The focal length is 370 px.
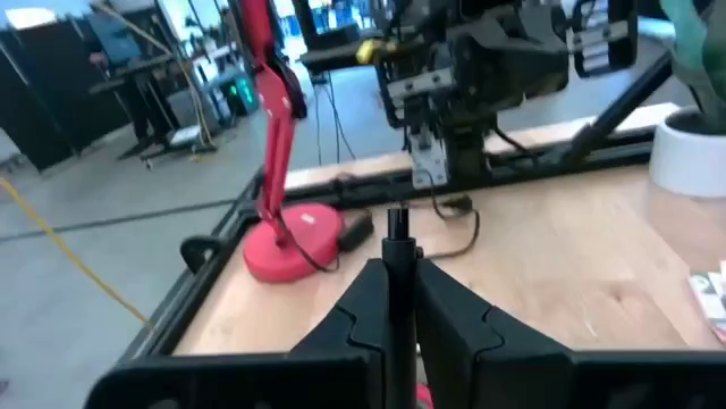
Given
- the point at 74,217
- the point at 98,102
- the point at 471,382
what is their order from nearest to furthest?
the point at 471,382 < the point at 74,217 < the point at 98,102

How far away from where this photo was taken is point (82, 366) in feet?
5.181

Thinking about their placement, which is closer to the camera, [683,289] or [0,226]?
[683,289]

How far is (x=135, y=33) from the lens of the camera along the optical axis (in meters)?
3.407

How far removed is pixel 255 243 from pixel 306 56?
76.8 centimetres

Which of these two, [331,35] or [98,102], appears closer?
[331,35]

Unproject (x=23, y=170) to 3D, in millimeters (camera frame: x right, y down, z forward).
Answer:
(-4159, -459, 4415)

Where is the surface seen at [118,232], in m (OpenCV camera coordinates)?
(-1.808, 0.171, 2.663)

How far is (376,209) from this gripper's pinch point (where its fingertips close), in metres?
0.442

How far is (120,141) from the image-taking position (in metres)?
4.992

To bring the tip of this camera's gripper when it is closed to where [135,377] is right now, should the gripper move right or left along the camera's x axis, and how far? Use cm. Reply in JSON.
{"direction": "left", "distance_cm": 3.3}

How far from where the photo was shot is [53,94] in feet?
13.210

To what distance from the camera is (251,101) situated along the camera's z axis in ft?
14.055

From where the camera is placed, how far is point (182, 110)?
377.6 cm

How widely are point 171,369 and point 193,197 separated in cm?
311.2

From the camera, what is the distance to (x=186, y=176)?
129.03 inches

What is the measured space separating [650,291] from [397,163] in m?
0.397

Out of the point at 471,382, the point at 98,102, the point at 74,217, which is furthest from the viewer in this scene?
the point at 98,102

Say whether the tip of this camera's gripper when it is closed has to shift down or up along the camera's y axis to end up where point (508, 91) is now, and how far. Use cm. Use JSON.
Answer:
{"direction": "up", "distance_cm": 9.5}

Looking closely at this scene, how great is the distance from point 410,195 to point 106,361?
170.3 centimetres

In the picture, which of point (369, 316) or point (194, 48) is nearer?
point (369, 316)

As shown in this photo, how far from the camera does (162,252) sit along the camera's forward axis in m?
2.248

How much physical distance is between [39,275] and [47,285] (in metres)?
0.208

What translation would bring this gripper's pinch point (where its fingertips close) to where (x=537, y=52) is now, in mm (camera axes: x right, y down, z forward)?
(92, -112, 107)

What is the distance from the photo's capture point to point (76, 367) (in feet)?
5.184

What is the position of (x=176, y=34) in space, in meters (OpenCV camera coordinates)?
(-1.904, -1.747, 3.657)

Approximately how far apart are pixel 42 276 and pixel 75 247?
0.302 m
